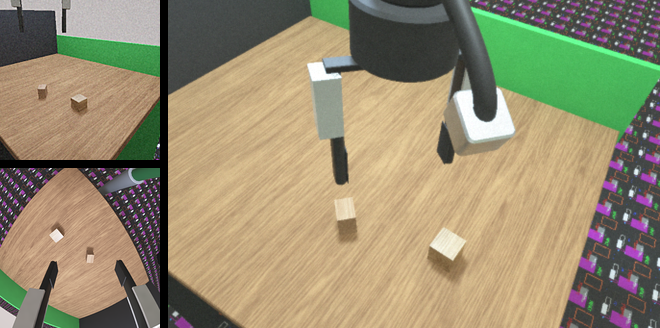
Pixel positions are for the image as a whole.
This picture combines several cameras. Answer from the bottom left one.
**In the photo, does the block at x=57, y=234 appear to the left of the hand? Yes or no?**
Yes

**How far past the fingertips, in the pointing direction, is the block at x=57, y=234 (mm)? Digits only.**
224

